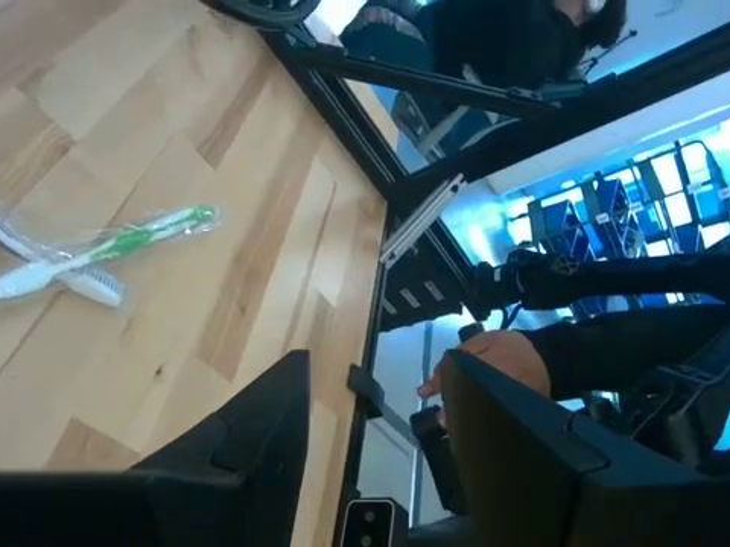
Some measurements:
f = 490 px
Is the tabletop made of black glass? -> No, it looks like light wood.
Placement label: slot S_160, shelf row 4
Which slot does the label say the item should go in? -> Slot S_160
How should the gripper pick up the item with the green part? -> Gently, by the middle of its handle.
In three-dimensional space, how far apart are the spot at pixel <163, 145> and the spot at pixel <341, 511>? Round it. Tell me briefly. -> roughly 33 cm
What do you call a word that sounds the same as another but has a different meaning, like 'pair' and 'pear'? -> It is called a homophone.
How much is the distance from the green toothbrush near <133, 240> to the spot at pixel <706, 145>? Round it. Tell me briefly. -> approx 518 cm
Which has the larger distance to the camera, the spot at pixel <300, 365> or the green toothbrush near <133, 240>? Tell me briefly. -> It would be the green toothbrush near <133, 240>.
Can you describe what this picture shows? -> A gripper's dark jaws are over a wooden tabletop with wrapped toothbrushes on it, while a person's hand and robot equipment are visible beyond the table's edge.
